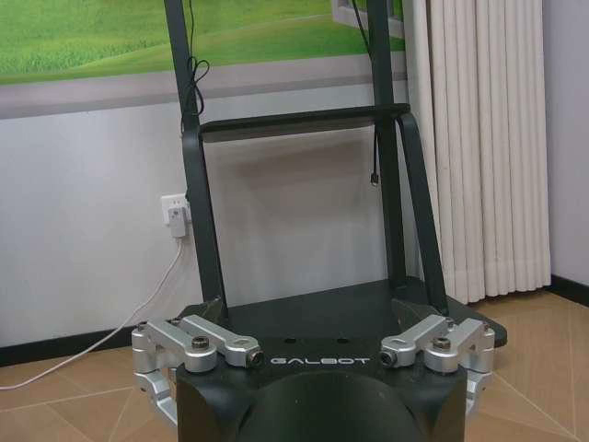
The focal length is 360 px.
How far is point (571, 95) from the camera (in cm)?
96.3
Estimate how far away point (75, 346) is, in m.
1.063
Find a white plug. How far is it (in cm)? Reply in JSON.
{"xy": [177, 214], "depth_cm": 103.0}
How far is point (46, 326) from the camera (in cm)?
105.5
